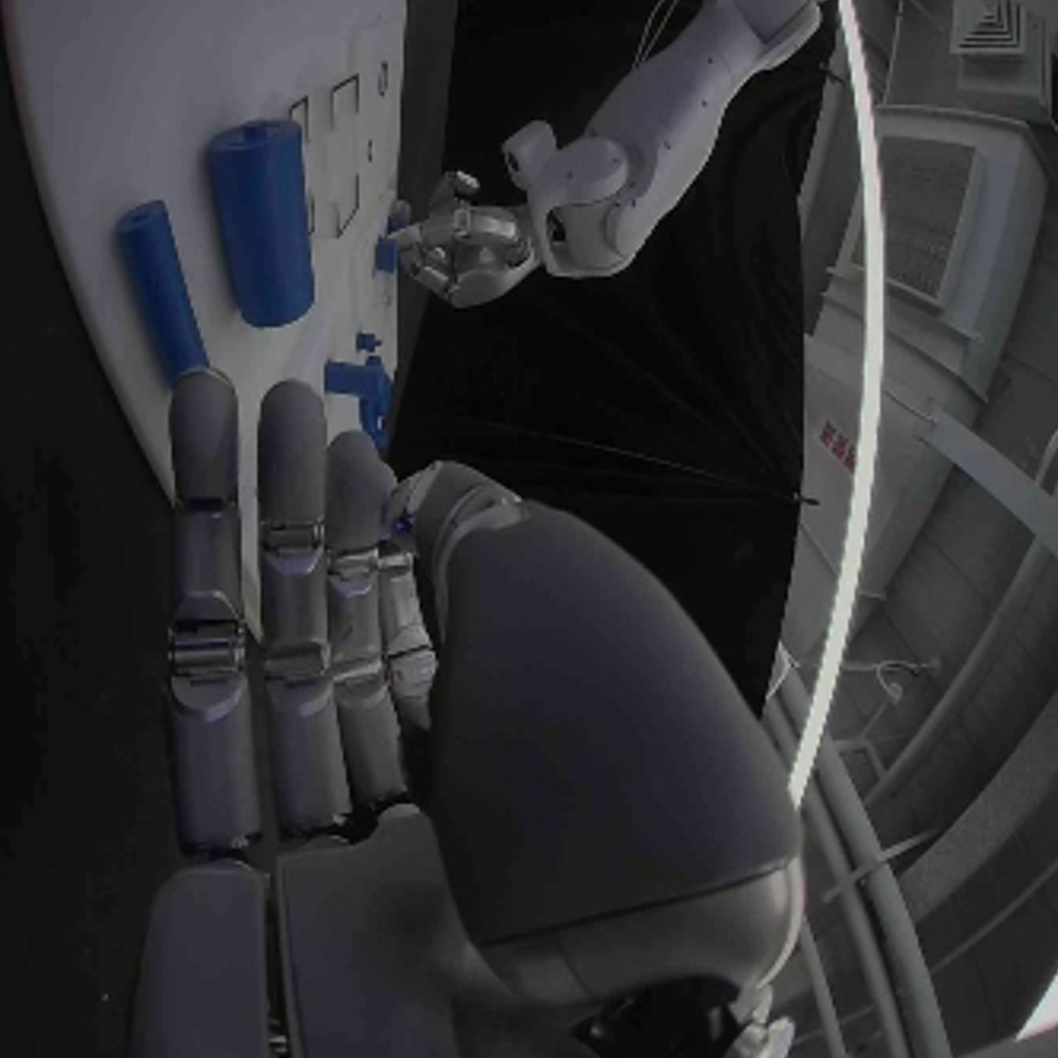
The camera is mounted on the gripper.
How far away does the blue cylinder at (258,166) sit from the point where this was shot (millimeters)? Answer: 107mm.
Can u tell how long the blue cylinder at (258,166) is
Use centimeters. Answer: 6.2cm.
